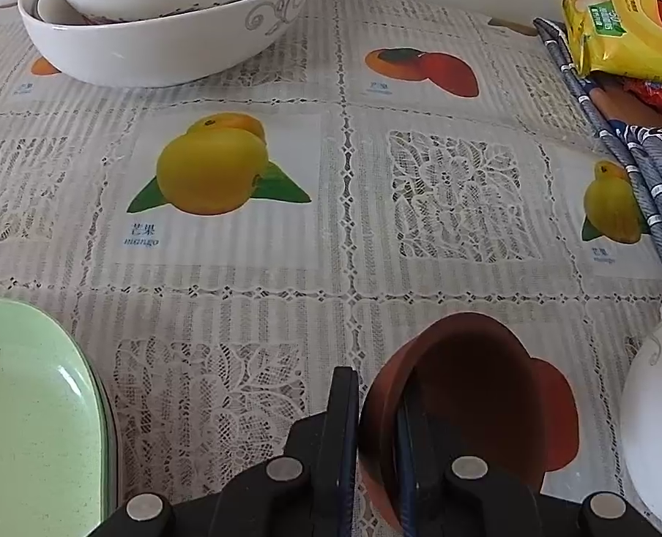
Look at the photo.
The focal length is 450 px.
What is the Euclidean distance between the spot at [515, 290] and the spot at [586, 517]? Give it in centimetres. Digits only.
16.5
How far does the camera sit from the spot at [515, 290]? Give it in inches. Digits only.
8.3
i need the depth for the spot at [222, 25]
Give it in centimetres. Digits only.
19.7
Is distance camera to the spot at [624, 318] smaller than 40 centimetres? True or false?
true
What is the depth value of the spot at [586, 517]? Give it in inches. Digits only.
2.3
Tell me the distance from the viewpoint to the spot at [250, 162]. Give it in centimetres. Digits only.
22.1
